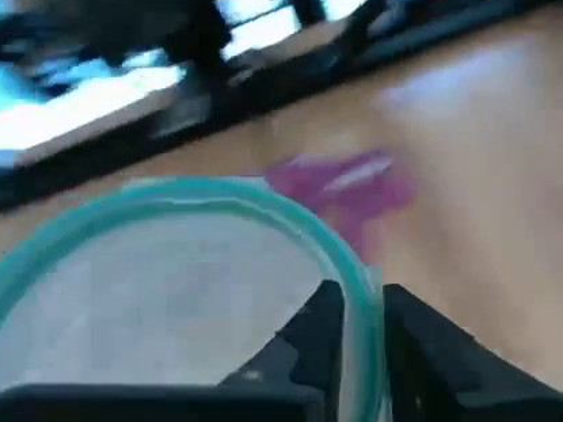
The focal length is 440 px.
Please report the distance between the lens and the point at (396, 278). Give it in millimeters.
Answer: 306
Please report the distance between the lens and the point at (516, 282). Give it in millimeters.
Answer: 276
Please report the distance between the lens and the point at (76, 354). Give it in millimeters.
Answer: 134
